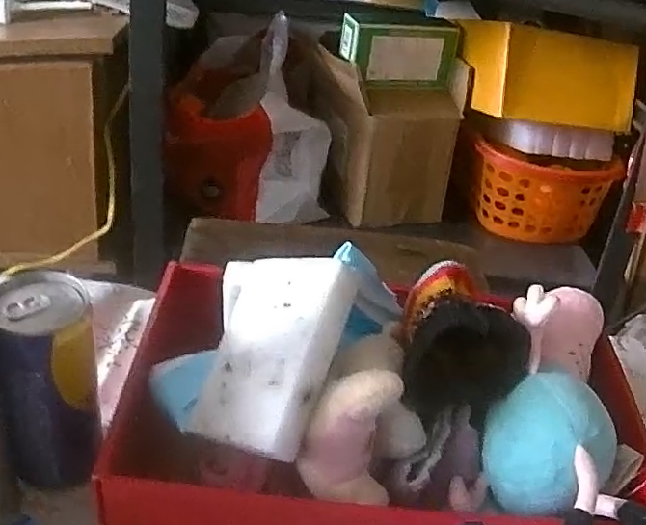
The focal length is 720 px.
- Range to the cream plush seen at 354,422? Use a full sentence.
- The camera sees the cream plush seen at 354,422 at a depth of 12.9 inches.
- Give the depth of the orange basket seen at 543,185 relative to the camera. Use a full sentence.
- The z-distance from the camera to the orange basket seen at 543,185 is 35.6 inches.
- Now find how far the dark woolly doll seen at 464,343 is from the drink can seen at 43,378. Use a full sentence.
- The direct distance between the drink can seen at 43,378 and the dark woolly doll seen at 464,343 works out to 8.2 inches.
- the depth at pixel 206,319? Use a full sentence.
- Pixel 206,319 sits 18.6 inches from the camera.
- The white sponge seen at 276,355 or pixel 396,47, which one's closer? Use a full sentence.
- Weighing pixel 396,47 against the white sponge seen at 276,355 for camera distance, the nearer is the white sponge seen at 276,355.
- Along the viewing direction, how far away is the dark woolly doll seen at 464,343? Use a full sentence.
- From the viewpoint of this photo, the dark woolly doll seen at 464,343 is 14.1 inches away.
